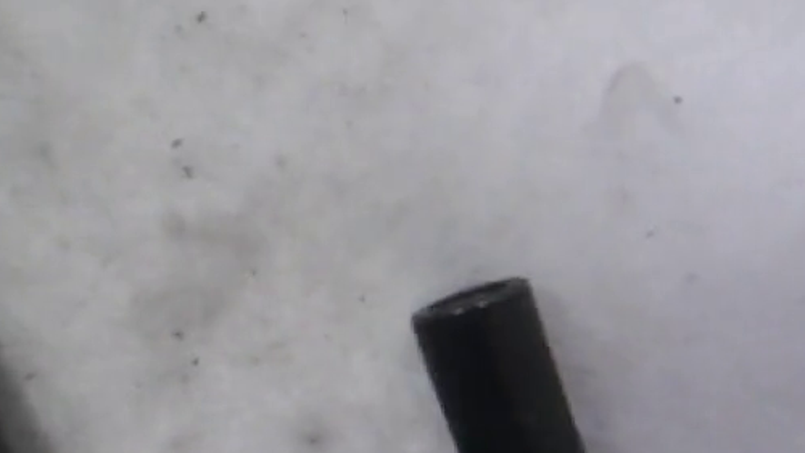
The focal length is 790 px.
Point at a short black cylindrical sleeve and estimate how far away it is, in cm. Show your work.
Pixel: (506, 403)
Endpoints: (449, 429), (562, 391)
Span in pixels = √((562 - 449)² + (429 - 391)²) = 119 px
Actual span ≈ 1.7 cm
Depth = focal length × actual span / span in pixels = 790 × 1.7 / 119 = 11.3 cm
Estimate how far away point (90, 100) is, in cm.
11.2
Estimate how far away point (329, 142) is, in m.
0.115
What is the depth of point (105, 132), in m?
0.112
